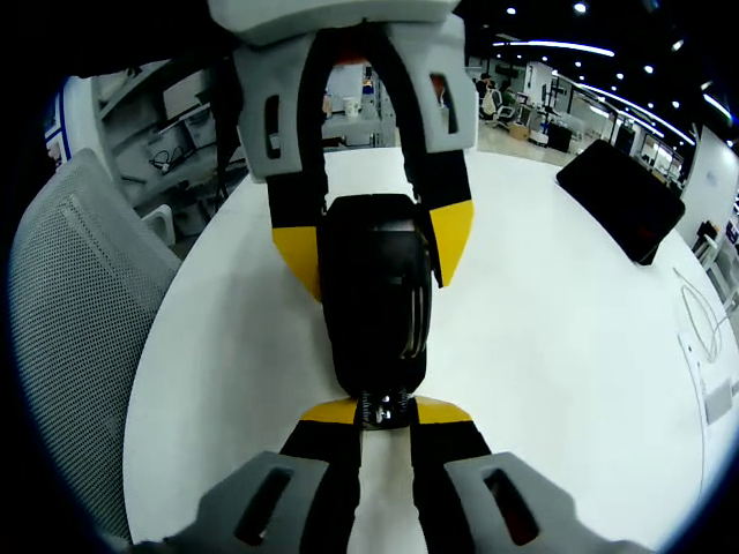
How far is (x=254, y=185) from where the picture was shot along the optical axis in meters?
0.32

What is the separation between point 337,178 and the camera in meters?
0.31

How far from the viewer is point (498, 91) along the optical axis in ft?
10.84

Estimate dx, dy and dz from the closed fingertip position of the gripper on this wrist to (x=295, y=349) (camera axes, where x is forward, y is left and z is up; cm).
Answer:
(2.2, 5.8, 2.0)

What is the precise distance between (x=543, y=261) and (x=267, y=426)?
0.26 m

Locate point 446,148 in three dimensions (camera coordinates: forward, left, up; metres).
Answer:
(0.086, -0.027, 0.055)

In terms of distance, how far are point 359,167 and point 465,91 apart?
0.947 feet

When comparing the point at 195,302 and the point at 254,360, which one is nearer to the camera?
the point at 254,360

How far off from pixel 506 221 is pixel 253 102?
0.842 ft

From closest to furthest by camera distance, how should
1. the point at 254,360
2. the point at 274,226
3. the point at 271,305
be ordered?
the point at 274,226 < the point at 254,360 < the point at 271,305

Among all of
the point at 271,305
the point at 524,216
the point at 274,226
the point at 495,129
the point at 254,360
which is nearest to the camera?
the point at 274,226

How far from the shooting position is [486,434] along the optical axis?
108 mm

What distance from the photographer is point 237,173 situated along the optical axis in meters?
1.09

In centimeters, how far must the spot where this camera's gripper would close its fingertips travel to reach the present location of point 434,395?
2.8

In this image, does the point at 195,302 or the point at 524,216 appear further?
the point at 524,216

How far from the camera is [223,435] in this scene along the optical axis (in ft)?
0.34

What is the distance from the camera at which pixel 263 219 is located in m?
0.25

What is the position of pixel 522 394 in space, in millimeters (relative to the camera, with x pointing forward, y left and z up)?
(121, -88, -68)

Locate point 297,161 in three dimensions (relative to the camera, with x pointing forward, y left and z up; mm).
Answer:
(84, 32, 48)

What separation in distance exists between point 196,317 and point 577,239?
409 mm

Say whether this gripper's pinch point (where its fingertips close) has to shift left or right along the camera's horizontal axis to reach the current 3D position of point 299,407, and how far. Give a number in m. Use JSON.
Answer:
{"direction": "left", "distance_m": 0.049}

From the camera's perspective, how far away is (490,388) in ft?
0.41

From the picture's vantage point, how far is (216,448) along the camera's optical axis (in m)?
0.10

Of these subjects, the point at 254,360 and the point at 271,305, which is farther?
the point at 271,305

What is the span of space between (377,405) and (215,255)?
220mm

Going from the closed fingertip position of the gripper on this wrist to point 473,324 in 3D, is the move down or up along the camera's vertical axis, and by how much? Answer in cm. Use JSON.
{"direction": "up", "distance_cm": 3.4}

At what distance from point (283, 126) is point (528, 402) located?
190 millimetres
